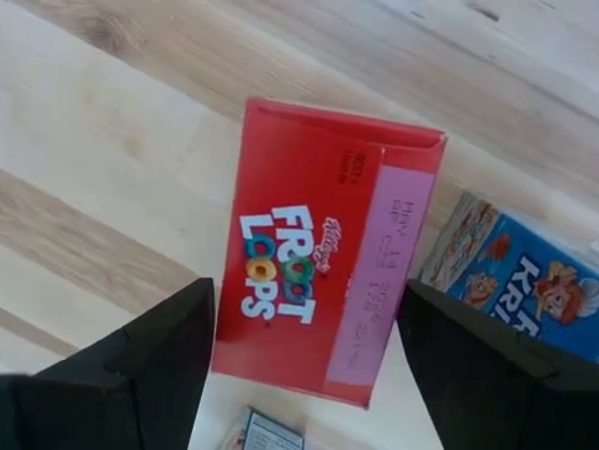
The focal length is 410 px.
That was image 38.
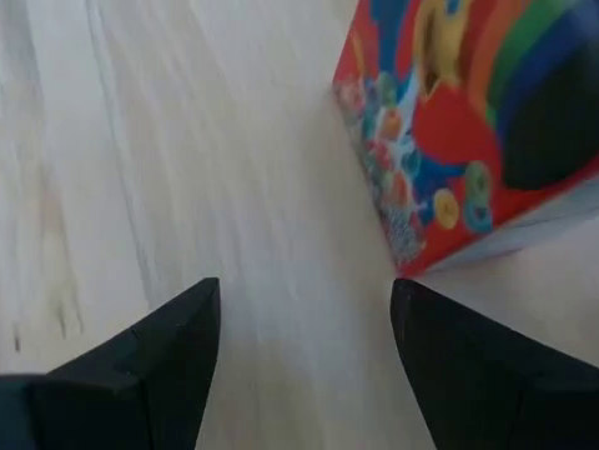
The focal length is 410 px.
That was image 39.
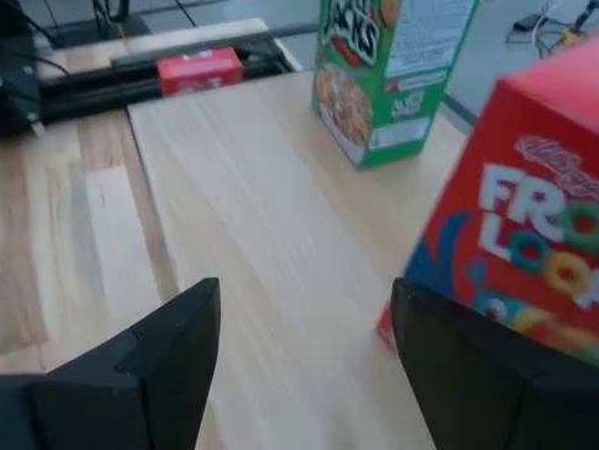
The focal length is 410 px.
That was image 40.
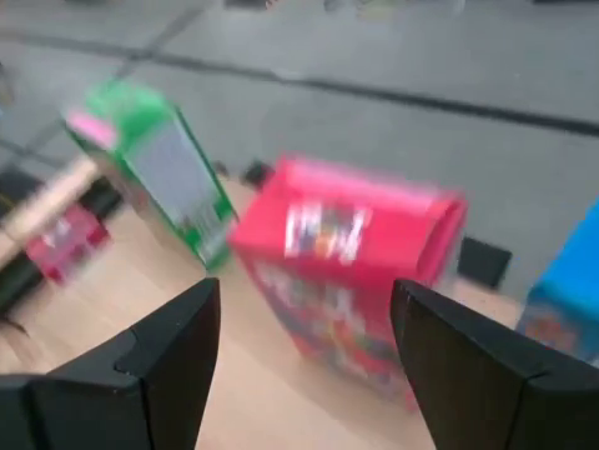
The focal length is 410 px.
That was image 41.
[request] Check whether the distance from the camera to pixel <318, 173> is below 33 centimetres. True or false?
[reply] True.
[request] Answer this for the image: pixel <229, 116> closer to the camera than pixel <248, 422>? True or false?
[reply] False.
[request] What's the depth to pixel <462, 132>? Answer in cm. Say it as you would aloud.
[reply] One hundred seventy-one centimetres.
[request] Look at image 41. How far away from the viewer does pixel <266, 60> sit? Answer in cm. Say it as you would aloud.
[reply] Two hundred fifty-two centimetres.
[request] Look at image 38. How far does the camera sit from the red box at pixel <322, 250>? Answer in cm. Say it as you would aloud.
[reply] Nine centimetres.
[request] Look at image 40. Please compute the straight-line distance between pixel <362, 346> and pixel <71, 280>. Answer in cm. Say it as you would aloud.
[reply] Twenty-nine centimetres.
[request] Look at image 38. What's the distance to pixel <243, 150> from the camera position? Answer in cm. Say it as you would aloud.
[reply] Nine centimetres.
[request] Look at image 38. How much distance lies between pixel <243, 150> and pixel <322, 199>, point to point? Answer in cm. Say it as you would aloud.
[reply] Two centimetres.
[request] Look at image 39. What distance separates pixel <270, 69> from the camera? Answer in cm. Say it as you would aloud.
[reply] Fourteen centimetres.
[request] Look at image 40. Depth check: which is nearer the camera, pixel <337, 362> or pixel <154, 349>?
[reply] Pixel <154, 349>.
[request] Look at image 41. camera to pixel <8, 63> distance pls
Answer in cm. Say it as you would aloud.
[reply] Three hundred sixty-five centimetres.
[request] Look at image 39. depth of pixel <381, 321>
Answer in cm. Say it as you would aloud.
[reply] Twelve centimetres.
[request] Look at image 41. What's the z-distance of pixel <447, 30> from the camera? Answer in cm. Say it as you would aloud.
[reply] Two hundred nineteen centimetres.
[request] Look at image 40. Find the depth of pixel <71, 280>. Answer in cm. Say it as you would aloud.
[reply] Thirty-four centimetres.
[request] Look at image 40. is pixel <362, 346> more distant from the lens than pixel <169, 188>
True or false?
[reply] False.
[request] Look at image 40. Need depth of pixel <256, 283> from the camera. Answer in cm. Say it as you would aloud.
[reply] Nineteen centimetres.
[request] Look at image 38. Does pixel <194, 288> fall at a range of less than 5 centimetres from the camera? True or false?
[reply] False.
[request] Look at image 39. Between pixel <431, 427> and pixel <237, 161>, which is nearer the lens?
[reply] Pixel <431, 427>.
